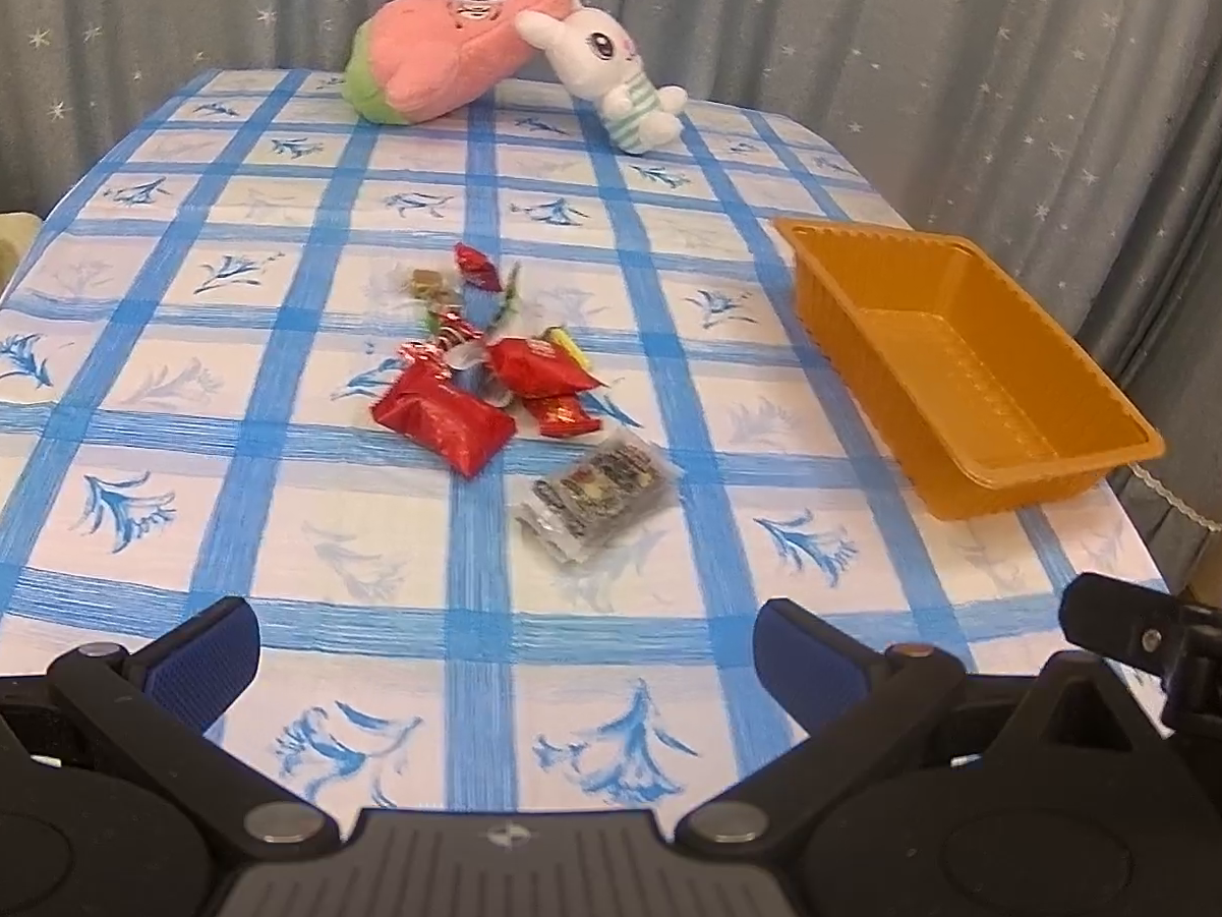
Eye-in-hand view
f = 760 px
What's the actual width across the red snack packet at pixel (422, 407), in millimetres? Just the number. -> 34
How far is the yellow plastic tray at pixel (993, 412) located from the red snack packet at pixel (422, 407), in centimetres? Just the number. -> 41.2
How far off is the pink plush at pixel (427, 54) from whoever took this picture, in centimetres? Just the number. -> 64.8
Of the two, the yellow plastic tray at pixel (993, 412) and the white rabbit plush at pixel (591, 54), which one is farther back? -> white rabbit plush
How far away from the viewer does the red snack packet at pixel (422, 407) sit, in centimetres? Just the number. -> 38.3
